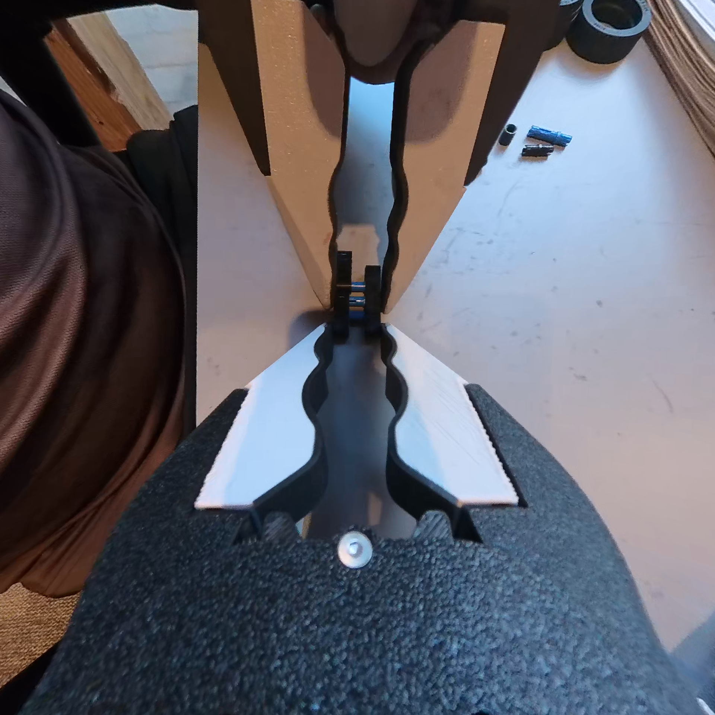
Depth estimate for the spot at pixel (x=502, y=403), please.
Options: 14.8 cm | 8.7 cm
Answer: 14.8 cm
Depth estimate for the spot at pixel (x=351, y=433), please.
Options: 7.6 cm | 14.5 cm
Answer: 14.5 cm
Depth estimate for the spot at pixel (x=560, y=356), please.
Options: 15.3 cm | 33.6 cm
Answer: 15.3 cm
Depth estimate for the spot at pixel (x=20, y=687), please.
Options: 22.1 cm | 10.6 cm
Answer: 22.1 cm
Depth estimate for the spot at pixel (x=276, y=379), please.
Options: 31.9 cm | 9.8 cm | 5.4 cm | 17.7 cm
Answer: 9.8 cm
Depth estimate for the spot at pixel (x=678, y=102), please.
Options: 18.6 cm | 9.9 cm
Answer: 18.6 cm
